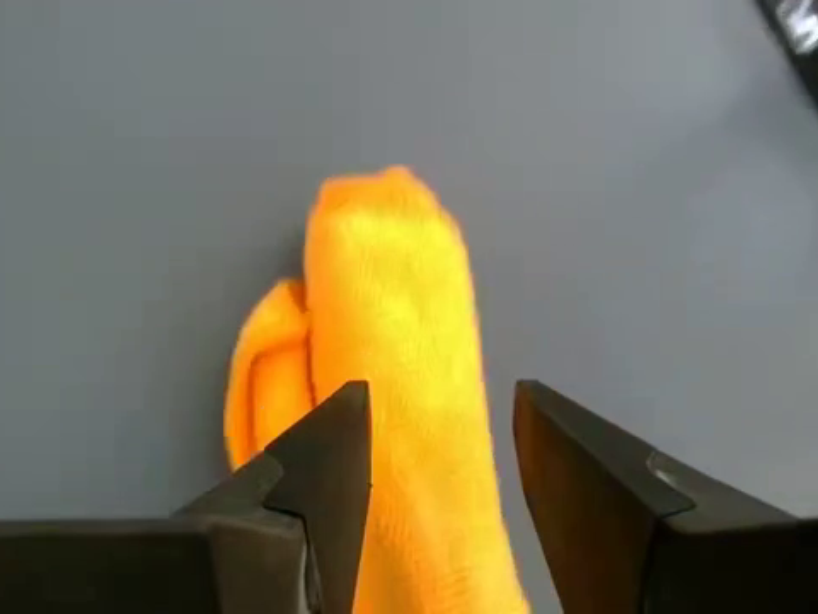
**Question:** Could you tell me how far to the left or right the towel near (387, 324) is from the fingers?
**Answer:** Left: 0.011 m.

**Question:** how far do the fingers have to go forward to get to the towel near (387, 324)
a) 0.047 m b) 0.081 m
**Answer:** a

